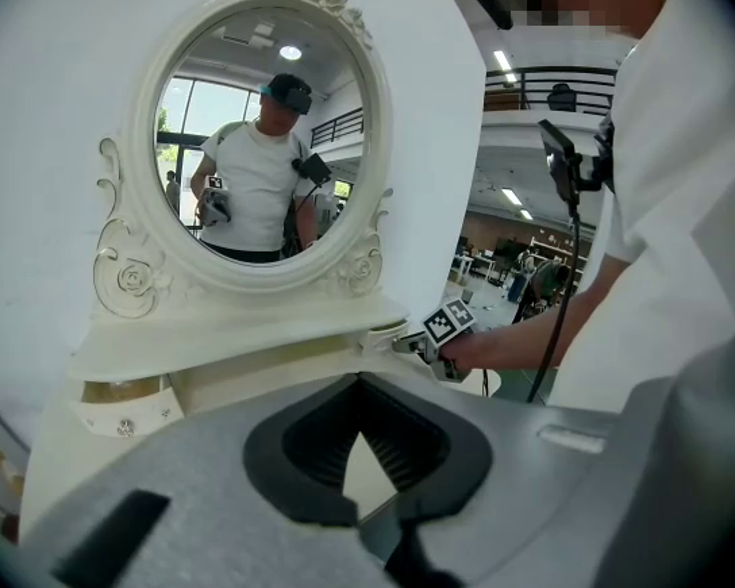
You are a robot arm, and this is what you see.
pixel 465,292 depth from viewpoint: 4.61 m.
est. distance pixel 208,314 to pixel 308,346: 0.24 m.
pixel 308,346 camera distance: 0.48 m.
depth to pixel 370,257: 0.56 m.
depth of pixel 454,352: 0.38 m.
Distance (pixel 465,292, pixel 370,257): 4.65 m.
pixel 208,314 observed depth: 0.33 m.
